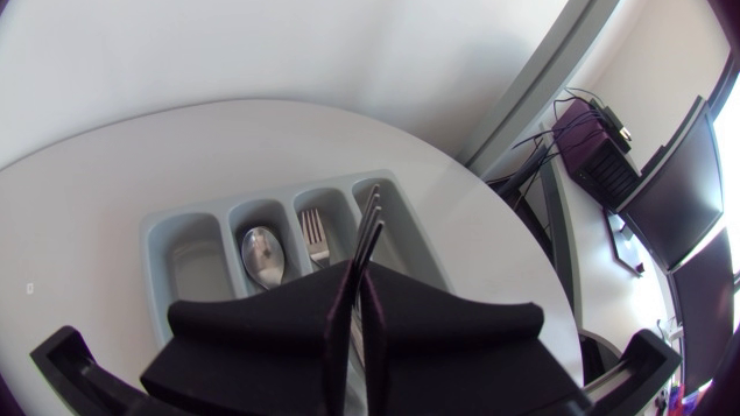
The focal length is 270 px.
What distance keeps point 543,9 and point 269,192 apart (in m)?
0.801

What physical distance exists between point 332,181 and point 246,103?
24.3 centimetres

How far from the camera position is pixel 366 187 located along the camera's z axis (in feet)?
0.996

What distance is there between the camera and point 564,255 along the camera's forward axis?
0.529m

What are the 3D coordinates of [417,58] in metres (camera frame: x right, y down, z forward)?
(0.104, -0.314, 0.492)

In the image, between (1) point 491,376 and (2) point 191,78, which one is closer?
(1) point 491,376

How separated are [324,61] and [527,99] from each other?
35.2 centimetres

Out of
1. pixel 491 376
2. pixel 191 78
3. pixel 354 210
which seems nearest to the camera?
pixel 491 376

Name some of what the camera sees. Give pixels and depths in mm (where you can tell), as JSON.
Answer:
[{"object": "spoon", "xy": [260, 255], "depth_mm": 242}, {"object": "knife", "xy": [371, 209]}]

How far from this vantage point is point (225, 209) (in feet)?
0.719

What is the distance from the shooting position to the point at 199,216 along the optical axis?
210mm

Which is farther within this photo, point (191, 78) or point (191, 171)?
point (191, 78)

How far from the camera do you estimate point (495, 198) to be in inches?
18.12

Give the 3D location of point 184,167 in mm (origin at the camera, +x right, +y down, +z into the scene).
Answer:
(-244, -51, 285)

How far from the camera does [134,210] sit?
0.228 metres

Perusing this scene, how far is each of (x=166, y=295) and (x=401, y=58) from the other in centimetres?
55.0

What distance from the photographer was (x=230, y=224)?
0.219 metres

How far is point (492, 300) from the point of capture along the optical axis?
1.104ft
